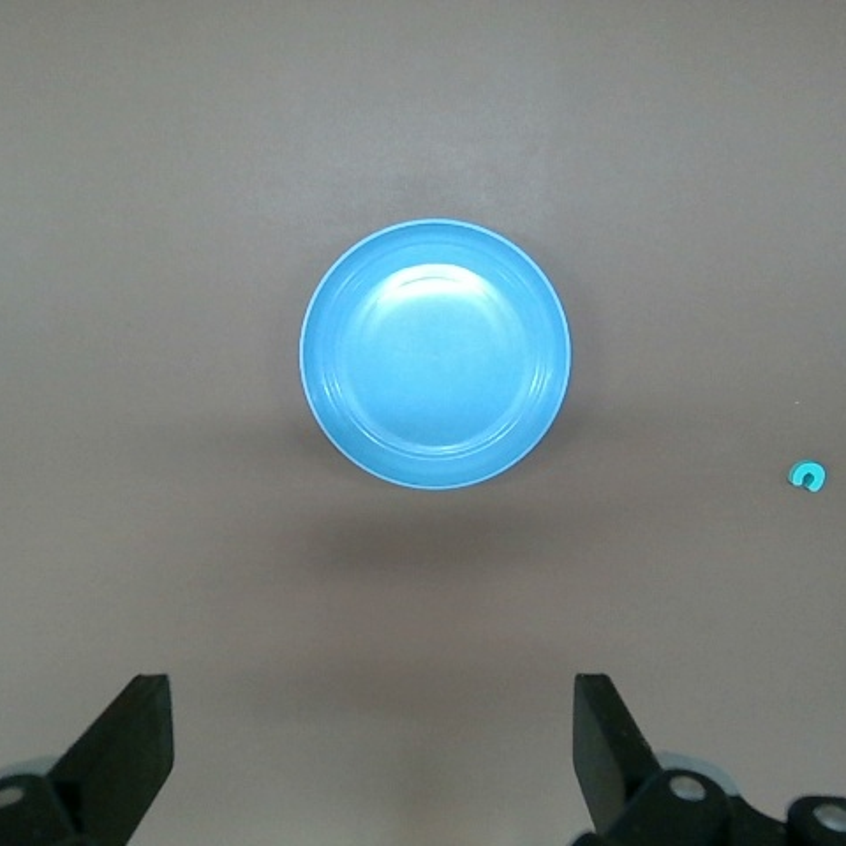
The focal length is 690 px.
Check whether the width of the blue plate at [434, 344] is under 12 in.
Yes

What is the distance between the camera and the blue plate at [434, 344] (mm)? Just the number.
517

